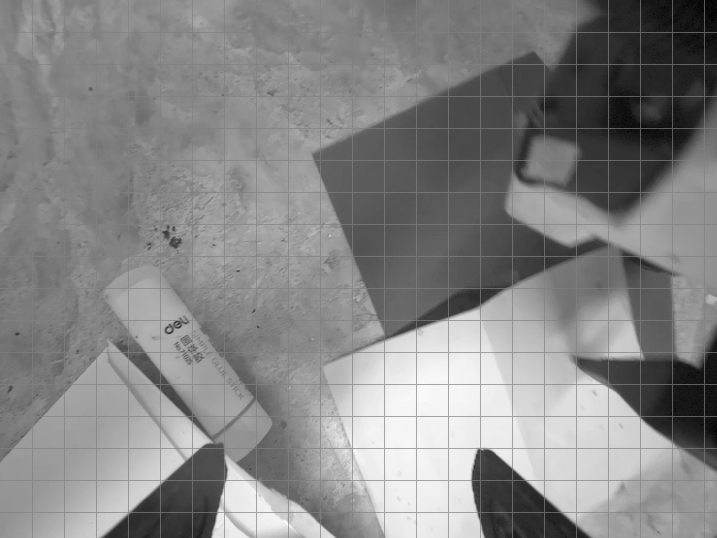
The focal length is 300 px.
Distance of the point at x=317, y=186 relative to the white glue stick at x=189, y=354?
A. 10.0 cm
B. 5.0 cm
A. 10.0 cm
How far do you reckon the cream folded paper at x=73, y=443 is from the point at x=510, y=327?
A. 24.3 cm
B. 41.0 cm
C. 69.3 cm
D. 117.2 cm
A. 24.3 cm
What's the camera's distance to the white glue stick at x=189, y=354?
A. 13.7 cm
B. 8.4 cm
A. 13.7 cm
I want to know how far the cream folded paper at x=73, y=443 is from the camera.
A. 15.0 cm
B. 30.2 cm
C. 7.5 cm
A. 15.0 cm
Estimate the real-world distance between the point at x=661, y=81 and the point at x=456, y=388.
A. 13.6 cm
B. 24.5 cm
A. 13.6 cm
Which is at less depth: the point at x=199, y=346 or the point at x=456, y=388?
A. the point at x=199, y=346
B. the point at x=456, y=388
A. the point at x=199, y=346
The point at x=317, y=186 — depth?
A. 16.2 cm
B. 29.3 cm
A. 16.2 cm
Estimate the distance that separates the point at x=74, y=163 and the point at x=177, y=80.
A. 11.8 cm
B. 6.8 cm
B. 6.8 cm
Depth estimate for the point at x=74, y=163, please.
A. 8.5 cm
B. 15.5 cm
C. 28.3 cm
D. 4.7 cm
B. 15.5 cm
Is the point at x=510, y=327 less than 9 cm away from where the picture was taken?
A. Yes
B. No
B. No
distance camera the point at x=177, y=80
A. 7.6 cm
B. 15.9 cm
B. 15.9 cm
